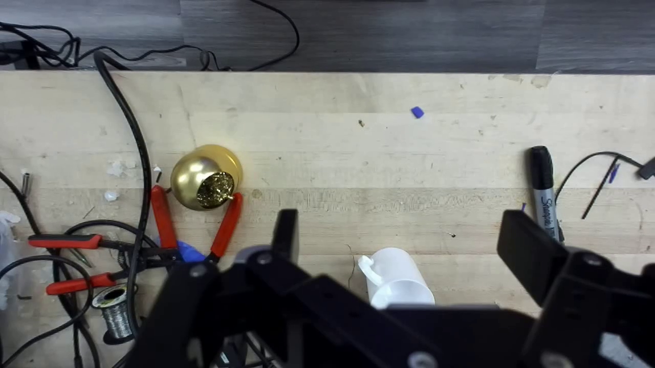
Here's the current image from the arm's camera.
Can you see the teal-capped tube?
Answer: No
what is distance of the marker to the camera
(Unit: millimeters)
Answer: 453
